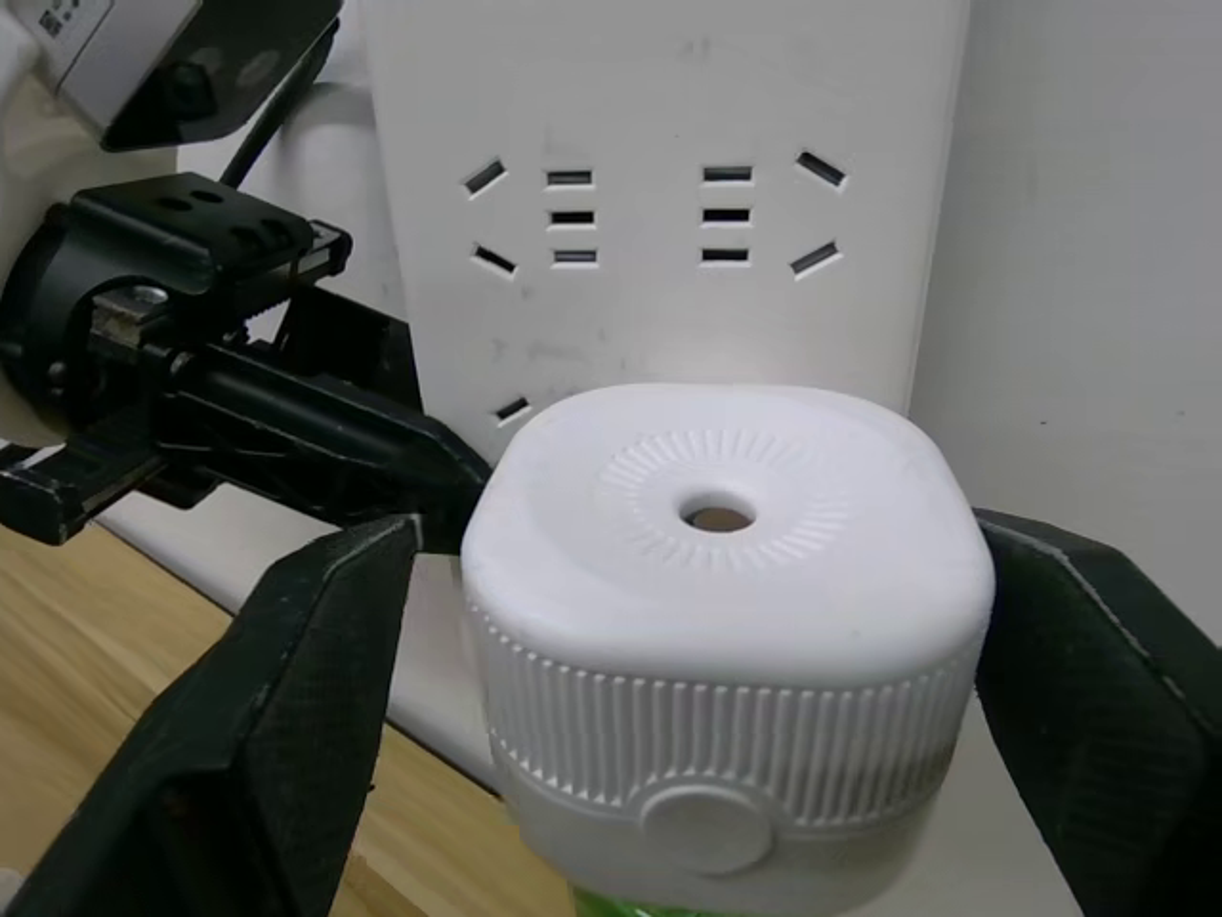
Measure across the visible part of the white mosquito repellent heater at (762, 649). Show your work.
Physical size ≈ 5.2 cm
Edge pixels: (472, 642), (978, 655)
Size in pixels = sqrt((978 - 472)^2 + (655 - 642)^2) = 506 px
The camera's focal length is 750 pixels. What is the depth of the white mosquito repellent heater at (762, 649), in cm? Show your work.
Distance = focal length * physical size / size in pixels = 750 * 5.2 / 506 = 7.7 cm
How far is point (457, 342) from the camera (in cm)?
12.0
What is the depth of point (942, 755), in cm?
7.7
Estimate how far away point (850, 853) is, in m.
0.077
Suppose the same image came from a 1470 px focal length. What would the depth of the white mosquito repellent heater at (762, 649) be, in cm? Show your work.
Distance = focal length * physical size / size in pixels = 1470 * 5.2 / 506 = 15.1 cm
